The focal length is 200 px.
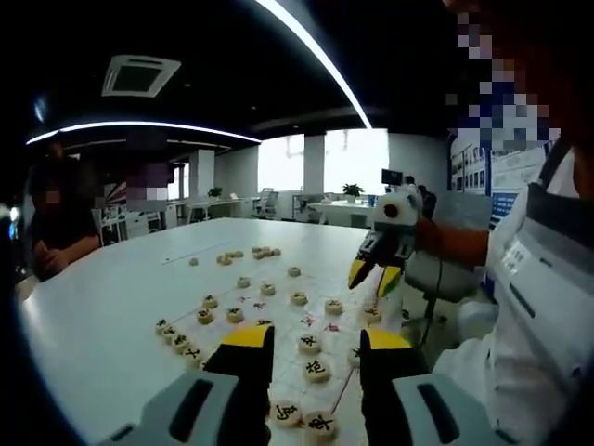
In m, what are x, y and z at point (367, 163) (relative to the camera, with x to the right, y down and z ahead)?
(1.368, -1.802, 4.348)

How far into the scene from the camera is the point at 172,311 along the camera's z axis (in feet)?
0.803

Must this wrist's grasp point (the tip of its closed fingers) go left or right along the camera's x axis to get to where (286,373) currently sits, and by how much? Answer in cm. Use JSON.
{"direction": "left", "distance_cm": 2.2}

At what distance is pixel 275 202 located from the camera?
14.149 ft

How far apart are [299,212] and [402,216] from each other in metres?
4.611

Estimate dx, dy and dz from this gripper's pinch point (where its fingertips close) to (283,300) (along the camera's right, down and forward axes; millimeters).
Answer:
(-42, 53, 187)

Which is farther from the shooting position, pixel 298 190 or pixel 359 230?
pixel 298 190

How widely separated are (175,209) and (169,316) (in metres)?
5.498

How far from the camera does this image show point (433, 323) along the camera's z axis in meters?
1.059

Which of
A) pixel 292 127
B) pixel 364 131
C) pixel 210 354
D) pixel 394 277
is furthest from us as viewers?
pixel 292 127

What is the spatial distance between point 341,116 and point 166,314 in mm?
4713

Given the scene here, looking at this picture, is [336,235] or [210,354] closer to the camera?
[210,354]

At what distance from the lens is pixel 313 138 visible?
190.80 inches

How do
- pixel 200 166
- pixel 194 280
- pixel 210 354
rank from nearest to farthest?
pixel 210 354
pixel 194 280
pixel 200 166

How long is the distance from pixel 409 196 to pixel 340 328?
229 millimetres

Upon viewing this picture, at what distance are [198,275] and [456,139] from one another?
447.7 cm

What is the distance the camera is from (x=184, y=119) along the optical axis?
10.166 feet

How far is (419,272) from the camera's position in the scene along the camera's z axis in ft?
2.961

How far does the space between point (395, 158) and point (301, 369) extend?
480.0cm

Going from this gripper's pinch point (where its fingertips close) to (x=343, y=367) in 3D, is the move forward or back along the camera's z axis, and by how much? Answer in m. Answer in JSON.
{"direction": "forward", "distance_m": 0.050}

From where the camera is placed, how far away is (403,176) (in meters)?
3.997

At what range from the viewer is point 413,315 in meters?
1.131

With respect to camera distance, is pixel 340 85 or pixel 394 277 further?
pixel 340 85

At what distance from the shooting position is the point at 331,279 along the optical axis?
39.3 cm

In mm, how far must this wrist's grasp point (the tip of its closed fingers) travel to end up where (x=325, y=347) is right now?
116

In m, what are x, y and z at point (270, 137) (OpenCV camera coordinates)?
(-1.245, -3.153, 5.471)

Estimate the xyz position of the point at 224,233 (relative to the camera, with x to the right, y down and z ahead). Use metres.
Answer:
(-0.377, -0.019, 0.800)
